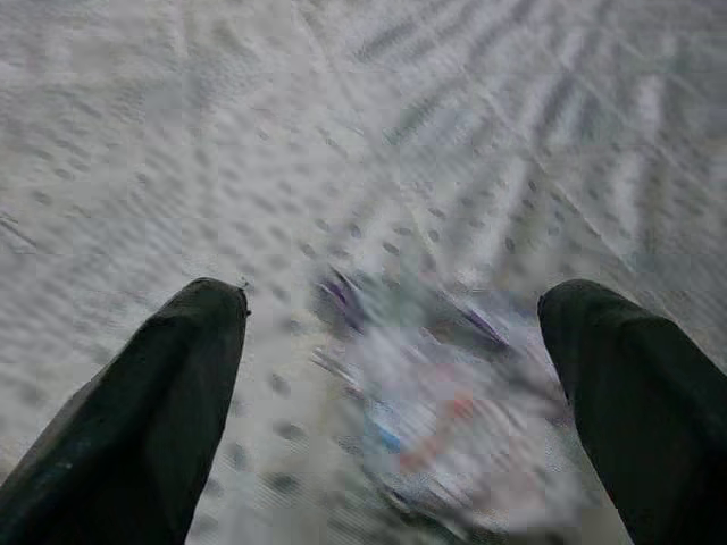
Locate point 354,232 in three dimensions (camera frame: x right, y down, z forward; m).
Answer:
(-0.004, -0.019, 0.218)

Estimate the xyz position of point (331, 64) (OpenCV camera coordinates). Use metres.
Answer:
(-0.023, -0.147, 0.324)

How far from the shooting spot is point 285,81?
30.2cm

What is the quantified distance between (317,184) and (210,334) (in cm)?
16.9

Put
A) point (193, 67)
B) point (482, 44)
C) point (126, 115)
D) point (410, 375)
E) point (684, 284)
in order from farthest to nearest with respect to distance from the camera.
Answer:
point (482, 44) > point (193, 67) > point (126, 115) > point (684, 284) > point (410, 375)

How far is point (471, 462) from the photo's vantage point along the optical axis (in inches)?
6.00

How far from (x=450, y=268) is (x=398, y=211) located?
0.138 feet

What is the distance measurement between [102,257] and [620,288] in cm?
23.3

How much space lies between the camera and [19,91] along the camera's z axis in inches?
10.36

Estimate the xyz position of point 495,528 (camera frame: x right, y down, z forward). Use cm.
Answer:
(4.0, 7.9, 14.1)

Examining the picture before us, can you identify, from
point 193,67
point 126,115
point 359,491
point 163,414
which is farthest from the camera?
point 193,67

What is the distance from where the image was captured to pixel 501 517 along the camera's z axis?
0.14 meters

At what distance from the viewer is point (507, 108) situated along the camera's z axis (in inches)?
12.29

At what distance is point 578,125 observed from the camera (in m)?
0.31

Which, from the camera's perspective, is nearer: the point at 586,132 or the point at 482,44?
the point at 586,132

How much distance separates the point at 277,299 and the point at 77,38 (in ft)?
0.86

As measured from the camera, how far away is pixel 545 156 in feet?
0.92

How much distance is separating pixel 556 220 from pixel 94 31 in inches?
13.00

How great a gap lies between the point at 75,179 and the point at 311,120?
0.13 meters

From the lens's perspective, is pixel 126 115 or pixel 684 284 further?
pixel 126 115

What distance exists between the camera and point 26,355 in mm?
163

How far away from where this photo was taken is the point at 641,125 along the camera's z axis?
1.050 ft
